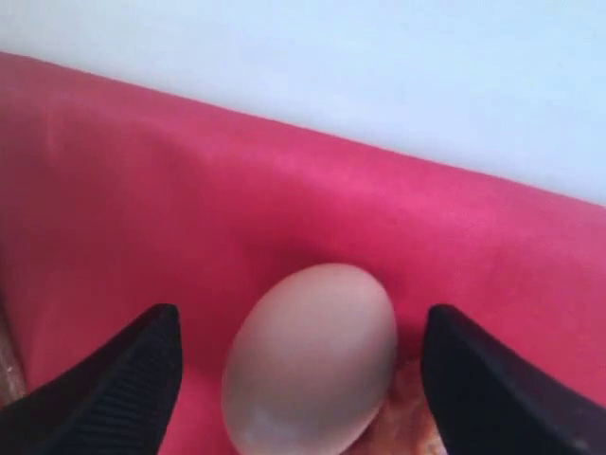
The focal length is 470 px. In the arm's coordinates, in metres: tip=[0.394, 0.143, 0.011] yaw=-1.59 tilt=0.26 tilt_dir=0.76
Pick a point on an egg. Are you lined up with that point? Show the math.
Egg: pixel (311, 355)
Going straight down, the gripper lands at: (306, 340)
Gap right in the image ≈ 0.003 m
Gap up in the image ≈ 0.003 m
Image right, in the arm's axes = (cos(yaw), sin(yaw)) = (cos(-1.59), sin(-1.59)) = (-0.019, -1.000)
Image up, in the arm's axes = (-sin(yaw), cos(yaw)) = (1.000, -0.019)
Move = gap right × image right + gap up × image up = 0.003 × (-0.019, -1.000) + 0.003 × (1.000, -0.019) = (0.003, -0.003) m
Goal = tip + move = (0.394, 0.143) + (0.003, -0.003) = (0.397, 0.140) m
Length of the move = √(0.003² + (-0.003)²) = 0.004 m
Lined up (within 0.02 m)? 0.004 < 0.02, so yes
